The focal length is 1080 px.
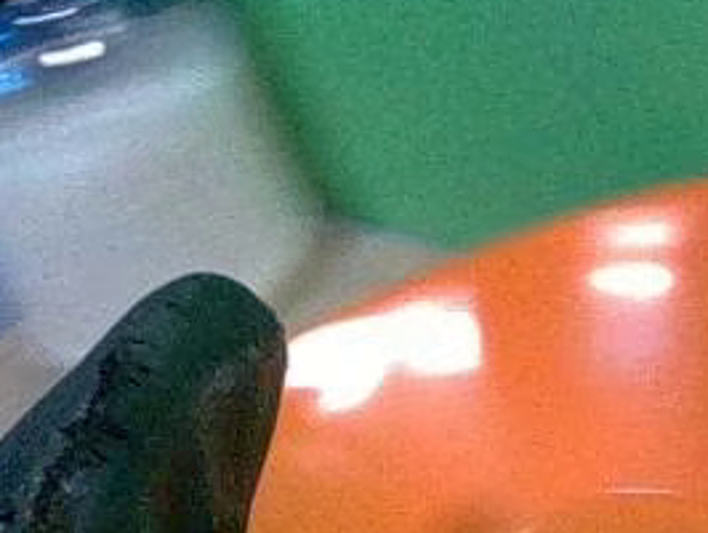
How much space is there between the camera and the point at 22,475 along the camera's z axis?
72mm

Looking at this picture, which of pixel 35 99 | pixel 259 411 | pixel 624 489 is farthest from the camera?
pixel 35 99

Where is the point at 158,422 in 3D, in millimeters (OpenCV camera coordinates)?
(-13, 10, 77)

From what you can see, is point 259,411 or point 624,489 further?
point 624,489

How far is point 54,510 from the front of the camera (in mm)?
70

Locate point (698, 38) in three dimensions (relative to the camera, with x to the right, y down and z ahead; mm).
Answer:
(79, -52, 237)

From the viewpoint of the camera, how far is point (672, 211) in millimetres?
252

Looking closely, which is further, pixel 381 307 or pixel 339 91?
pixel 339 91

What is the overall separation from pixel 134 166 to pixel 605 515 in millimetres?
166

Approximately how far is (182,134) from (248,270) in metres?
0.051

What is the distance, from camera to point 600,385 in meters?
0.260

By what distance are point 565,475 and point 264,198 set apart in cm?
13.9

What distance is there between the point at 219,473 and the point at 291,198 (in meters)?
0.275

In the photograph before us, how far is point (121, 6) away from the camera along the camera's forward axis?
0.313m

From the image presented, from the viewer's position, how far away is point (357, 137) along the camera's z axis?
0.364 m

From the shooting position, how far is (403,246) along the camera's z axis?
1.254 ft

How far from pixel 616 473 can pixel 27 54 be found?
0.193 m

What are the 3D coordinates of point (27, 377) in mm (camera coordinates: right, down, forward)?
(-109, 37, 399)

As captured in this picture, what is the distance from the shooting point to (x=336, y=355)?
259 millimetres

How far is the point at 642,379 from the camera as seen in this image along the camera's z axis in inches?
10.06

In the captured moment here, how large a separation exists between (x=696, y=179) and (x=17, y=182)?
0.628 ft

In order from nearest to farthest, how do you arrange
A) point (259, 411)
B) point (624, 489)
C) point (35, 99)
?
1. point (259, 411)
2. point (624, 489)
3. point (35, 99)

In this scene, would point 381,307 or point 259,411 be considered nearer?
point 259,411
